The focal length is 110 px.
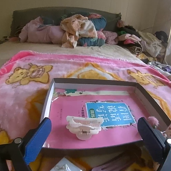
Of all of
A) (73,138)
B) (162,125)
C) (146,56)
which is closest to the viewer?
(73,138)

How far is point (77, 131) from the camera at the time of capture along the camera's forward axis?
0.188 meters

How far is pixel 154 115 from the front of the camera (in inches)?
10.05

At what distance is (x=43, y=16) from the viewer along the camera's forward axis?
4.988 feet

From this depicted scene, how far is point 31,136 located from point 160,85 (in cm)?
58.7

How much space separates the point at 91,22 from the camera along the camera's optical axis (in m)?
1.047

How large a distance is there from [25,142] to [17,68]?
0.492m

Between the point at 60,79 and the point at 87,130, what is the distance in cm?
18.9

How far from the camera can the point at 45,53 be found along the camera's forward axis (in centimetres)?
63.9

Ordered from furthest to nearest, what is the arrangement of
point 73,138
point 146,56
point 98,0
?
point 98,0 > point 146,56 > point 73,138

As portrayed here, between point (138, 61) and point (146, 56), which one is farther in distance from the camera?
point (146, 56)

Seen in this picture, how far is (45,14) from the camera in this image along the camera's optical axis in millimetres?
1515

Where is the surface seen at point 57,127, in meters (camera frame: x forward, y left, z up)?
(0.211, 0.061, -0.089)

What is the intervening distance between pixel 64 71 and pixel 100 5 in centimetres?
200.9

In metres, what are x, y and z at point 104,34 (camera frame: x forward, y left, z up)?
(1.509, -0.290, 0.804)

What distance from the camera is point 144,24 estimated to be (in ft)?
6.099

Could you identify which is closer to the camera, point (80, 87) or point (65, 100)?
point (65, 100)

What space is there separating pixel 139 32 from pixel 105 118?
197.4cm

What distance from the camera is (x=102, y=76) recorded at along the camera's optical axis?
17.56 inches

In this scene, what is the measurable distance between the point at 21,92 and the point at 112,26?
1.933 m

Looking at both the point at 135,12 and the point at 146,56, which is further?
the point at 135,12

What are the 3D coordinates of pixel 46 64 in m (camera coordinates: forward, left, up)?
(0.492, 0.192, 0.104)

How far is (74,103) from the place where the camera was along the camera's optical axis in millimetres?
283
